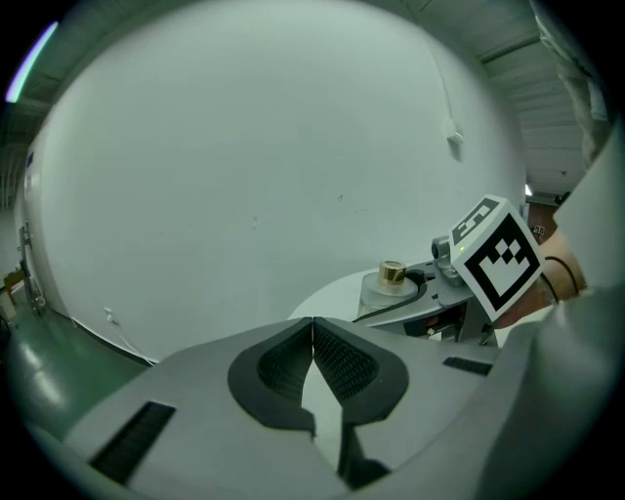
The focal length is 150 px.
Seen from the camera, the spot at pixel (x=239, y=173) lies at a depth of 354 millimeters.
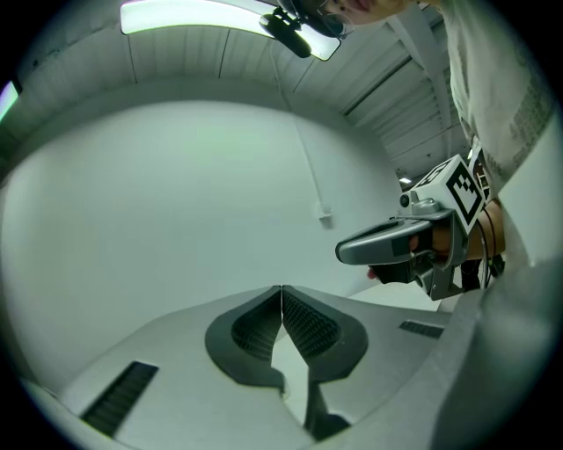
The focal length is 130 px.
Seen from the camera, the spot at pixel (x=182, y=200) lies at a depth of 480 millimeters.
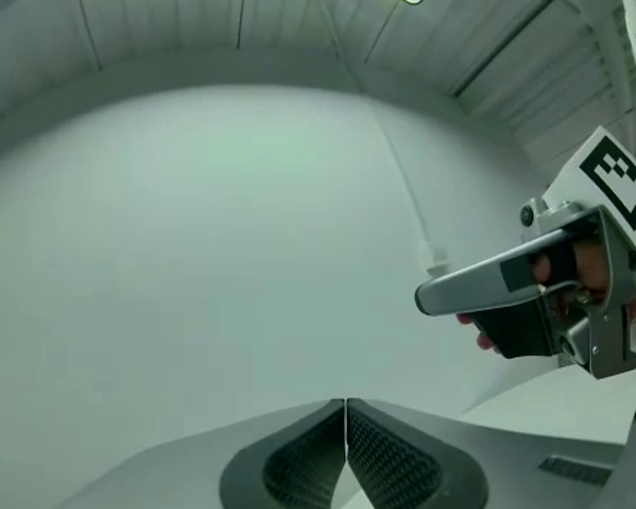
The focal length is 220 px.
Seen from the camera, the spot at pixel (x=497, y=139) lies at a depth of 1325 millimeters.
